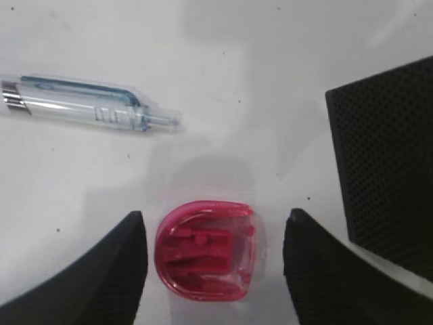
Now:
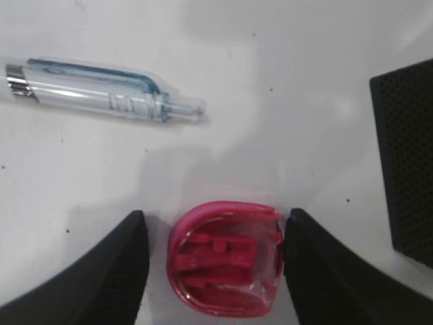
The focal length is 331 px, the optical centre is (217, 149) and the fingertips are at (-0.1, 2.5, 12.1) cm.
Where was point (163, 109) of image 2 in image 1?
[143, 120]
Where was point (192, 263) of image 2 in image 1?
[176, 255]
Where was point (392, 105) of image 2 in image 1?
[343, 116]
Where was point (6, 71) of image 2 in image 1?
[2, 87]
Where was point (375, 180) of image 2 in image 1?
[333, 181]
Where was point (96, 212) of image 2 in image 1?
[84, 212]
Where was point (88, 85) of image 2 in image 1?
[76, 99]
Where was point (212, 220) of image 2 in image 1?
[193, 217]
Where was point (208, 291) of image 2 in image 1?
[191, 279]
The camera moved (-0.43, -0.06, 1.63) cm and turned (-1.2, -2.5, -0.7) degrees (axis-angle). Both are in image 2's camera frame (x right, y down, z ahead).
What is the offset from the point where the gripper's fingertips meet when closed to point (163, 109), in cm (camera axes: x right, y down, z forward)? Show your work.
Match in image 1: (143, 120)
Lens distortion: small
Without the rotation = (143, 120) rotated by (1.2, 2.5, 0.7) degrees = (158, 112)
Parallax in x = 158 − 163 = -5 px, too small to triangulate
Depth by eye ≈ 11.6 cm
Right of the camera = (x − centre x) × depth / focal length = (163 − 217) × 11.6 / 331 = -1.9 cm
Down from the camera = (y − centre y) × depth / focal length = (109 − 149) × 11.6 / 331 = -1.4 cm
Offset = (right, down, depth) − fingertips = (-1.9, -1.4, 11.6) − (-0.1, 2.5, 12.1) = (-1.8, -3.9, -0.5) cm
Between the fingers? no
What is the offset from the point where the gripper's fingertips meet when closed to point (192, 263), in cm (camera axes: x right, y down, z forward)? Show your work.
Match in image 1: (176, 255)
Lens distortion: small
Without the rotation = (176, 255) rotated by (1.2, 2.5, 0.7) degrees = (190, 247)
Parallax in y = 247 − 263 = -16 px
Pixels from centre = 247 − 149 = 98 px
Depth = (focal length × move down − pixels from centre × move ahead) / parallax = (331 × (-0.06) − 98 × 1.63) / (-16) = (-19.86 − 159.74) / (-16) = -179.6 / (-16) = 11.2 cm
Right of the camera = (x − centre x) × depth / focal length = (192 − 217) × 11.2 / 331 = -0.8 cm
Down from the camera = (y − centre y) × depth / focal length = (263 − 149) × 11.2 / 331 = 3.9 cm
Offset = (right, down, depth) − fingertips = (-0.8, 3.9, 11.2) − (-0.1, 2.5, 12.1) = (-0.7, 1.4, -0.9) cm
Between the fingers? yes
